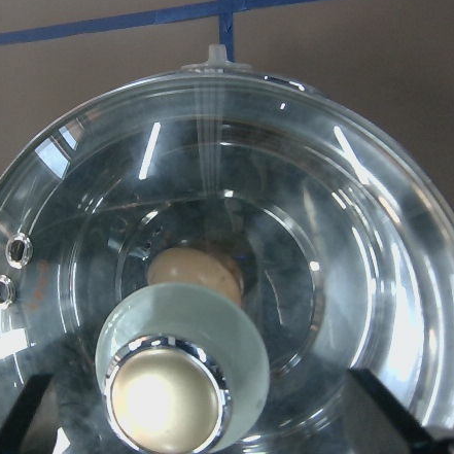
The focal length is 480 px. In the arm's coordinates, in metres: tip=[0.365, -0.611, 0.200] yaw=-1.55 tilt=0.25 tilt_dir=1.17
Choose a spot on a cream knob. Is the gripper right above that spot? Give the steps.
Cream knob: at (165, 402)
Where the gripper would land: (196, 382)
Offset right in the picture ~ -0.009 m
Offset up in the picture ~ -0.004 m
Picture right, in the arm's axes = (cos(yaw), sin(yaw)) = (cos(-1.55), sin(-1.55)) = (0.021, -1.000)
Picture up, in the arm's axes = (-sin(yaw), cos(yaw)) = (1.000, 0.021)
Move = offset right * picture right + offset up * picture up = -0.009 * (0.021, -1.000) + (-0.004) * (1.000, 0.021) = (-0.004, 0.009) m
New position = tip + move = (0.365, -0.611) + (-0.004, 0.009) = (0.361, -0.602) m
Distance to move = sqrt((-0.004)**2 + 0.009**2) = 0.010 m
Lined up (within 0.02 m)? 0.010 < 0.02, so yes
